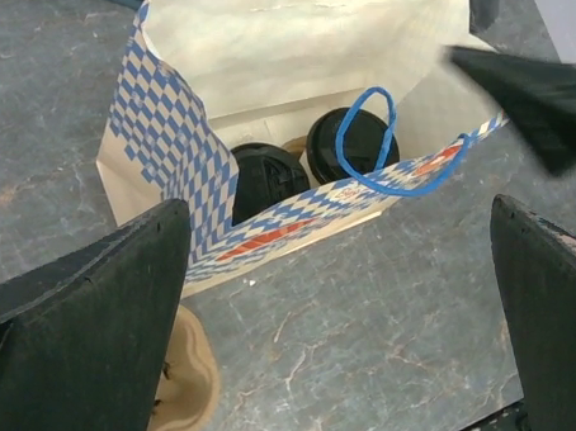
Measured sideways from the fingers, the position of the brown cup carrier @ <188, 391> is 0.125 metres left.
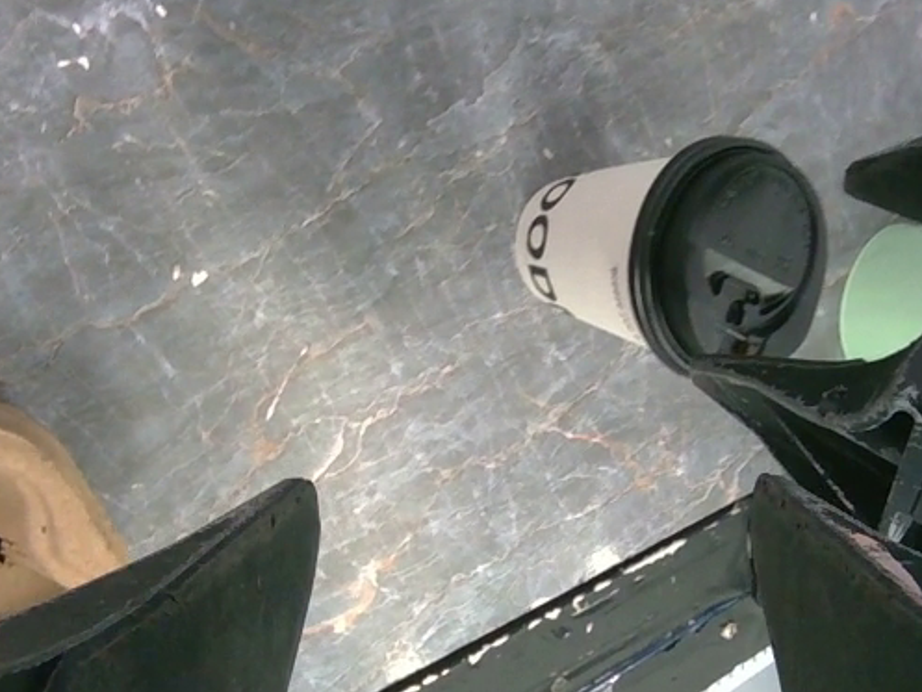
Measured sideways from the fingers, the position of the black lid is 0.067 metres right.
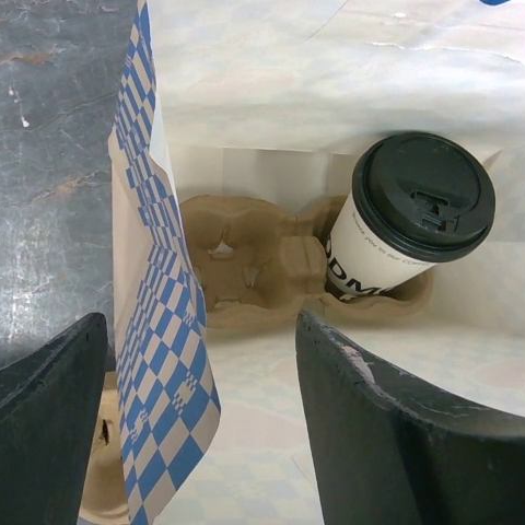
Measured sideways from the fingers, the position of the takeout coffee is 0.129 metres right.
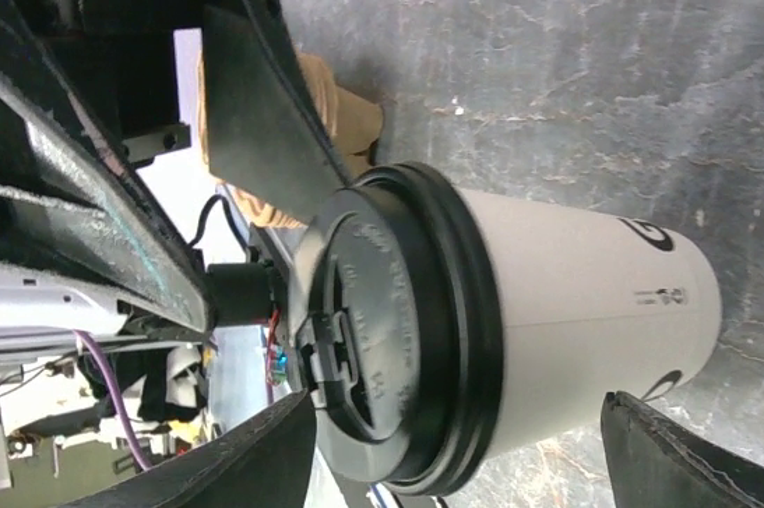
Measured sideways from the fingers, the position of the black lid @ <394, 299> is 0.014 metres left.
